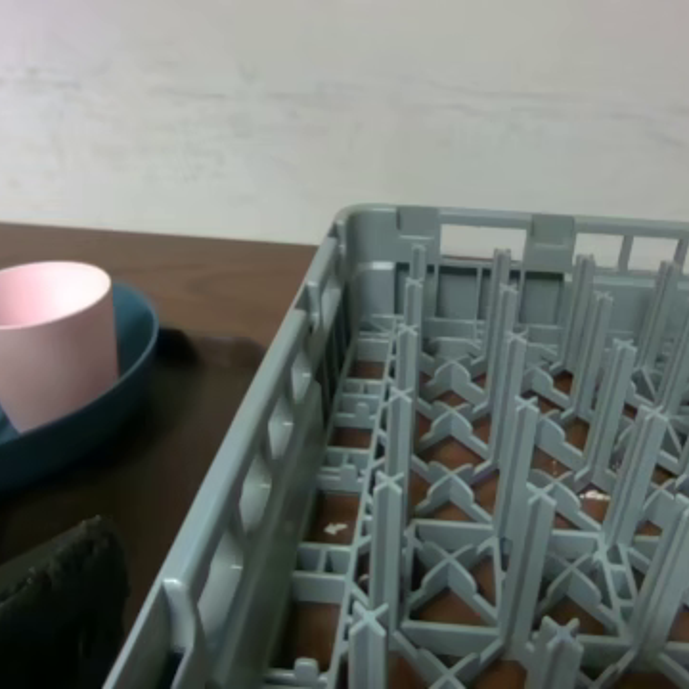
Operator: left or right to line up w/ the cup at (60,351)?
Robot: Left
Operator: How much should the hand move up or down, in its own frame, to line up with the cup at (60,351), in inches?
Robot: Down 2.5 inches
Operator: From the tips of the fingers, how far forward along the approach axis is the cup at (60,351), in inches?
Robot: About 8.2 inches
